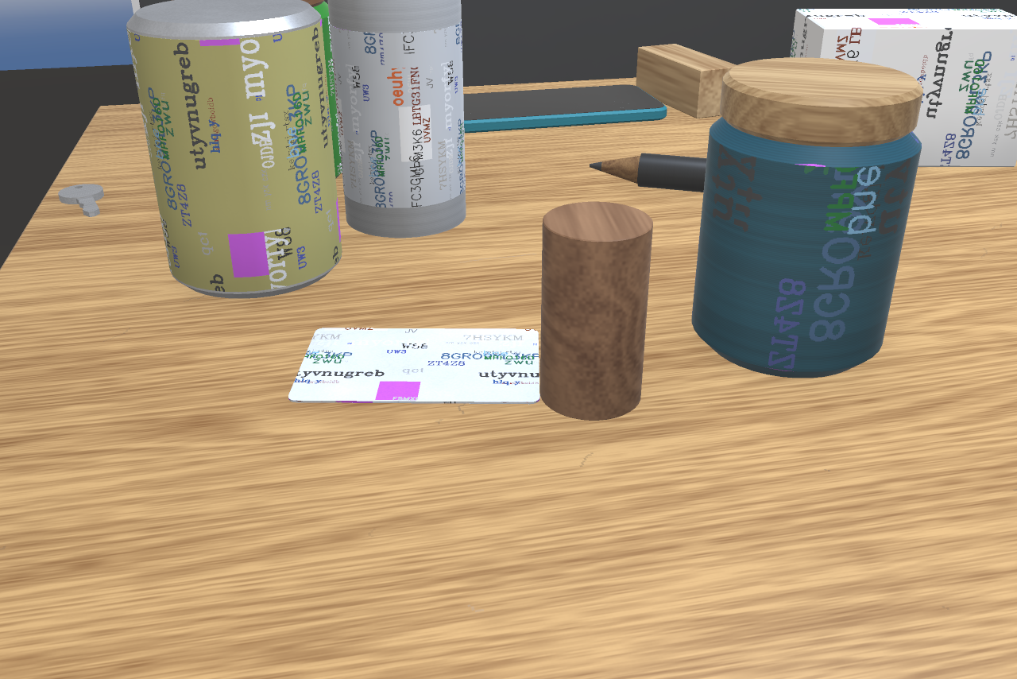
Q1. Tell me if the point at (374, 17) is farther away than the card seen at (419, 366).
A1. yes

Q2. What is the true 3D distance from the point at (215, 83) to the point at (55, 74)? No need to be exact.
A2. Close to 188in.

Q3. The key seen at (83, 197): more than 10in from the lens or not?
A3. yes

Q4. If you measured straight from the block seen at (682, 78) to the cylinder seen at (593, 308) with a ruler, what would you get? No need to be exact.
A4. roughly 16in

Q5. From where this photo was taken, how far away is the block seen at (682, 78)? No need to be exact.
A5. The camera is 26in from the block seen at (682, 78).

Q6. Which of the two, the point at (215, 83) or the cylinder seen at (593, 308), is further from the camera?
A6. The point at (215, 83) is the farther one.

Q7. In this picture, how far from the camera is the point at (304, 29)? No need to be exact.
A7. 15in from the camera.

